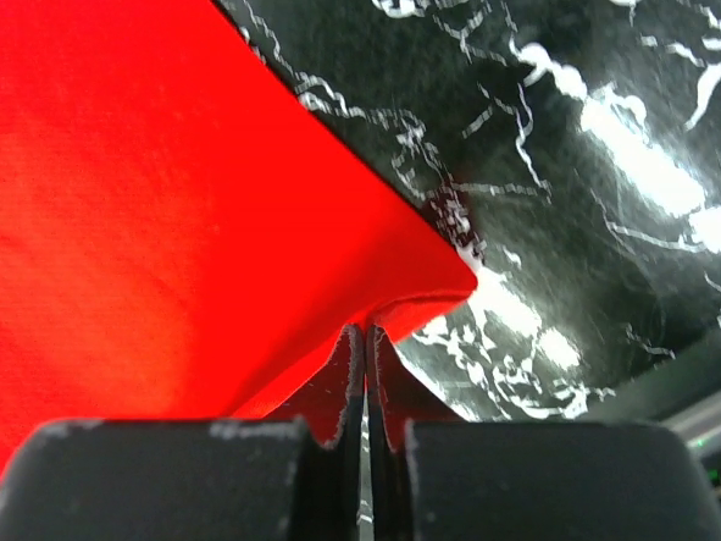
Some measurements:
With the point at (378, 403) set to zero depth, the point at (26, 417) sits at 351 millimeters.
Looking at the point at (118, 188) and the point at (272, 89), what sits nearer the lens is the point at (272, 89).
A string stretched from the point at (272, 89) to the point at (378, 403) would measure 179 millimeters.
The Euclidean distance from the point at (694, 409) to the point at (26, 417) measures 520 millimeters.
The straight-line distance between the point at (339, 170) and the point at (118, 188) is 144 millimeters.
